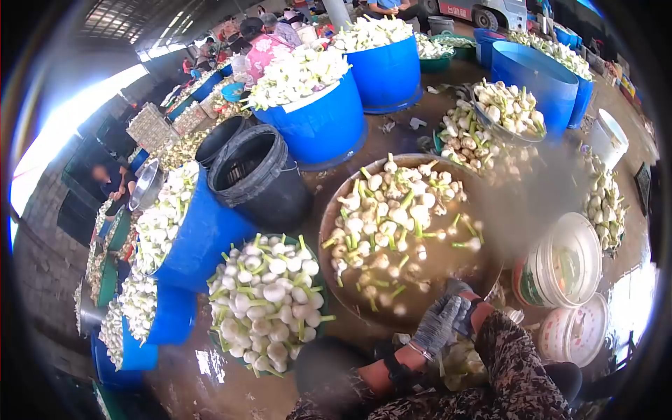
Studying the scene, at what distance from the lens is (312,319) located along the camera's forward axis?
618 millimetres

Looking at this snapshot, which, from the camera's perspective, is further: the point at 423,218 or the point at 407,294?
the point at 423,218

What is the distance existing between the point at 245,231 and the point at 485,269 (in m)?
0.939

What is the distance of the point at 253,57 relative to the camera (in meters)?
1.011

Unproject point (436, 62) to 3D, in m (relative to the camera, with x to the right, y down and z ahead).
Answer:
(0.842, -1.282, 1.344)

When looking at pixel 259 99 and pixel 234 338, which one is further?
pixel 259 99

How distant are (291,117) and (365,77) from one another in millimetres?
477

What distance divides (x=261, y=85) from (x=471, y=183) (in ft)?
3.353

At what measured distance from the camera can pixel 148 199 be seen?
616 millimetres

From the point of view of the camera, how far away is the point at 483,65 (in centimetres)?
127.7

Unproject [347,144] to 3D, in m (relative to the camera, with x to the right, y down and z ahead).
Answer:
(0.054, -0.363, 1.084)

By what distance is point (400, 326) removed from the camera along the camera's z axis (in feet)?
1.883

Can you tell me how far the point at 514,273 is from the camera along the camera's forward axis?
0.566 meters

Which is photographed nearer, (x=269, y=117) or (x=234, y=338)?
(x=234, y=338)

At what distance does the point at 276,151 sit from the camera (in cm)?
72.8

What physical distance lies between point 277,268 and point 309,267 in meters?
0.104

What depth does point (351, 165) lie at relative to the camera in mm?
1135

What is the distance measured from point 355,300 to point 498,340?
0.447 meters

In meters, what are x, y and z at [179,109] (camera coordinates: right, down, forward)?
(-2.560, -1.693, 2.462)

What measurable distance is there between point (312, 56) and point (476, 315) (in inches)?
45.93

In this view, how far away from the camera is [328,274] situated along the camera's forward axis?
663 mm

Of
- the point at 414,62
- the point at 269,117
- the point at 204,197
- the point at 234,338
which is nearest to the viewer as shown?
the point at 234,338

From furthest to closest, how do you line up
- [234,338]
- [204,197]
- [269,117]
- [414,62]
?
[414,62] > [269,117] > [204,197] > [234,338]
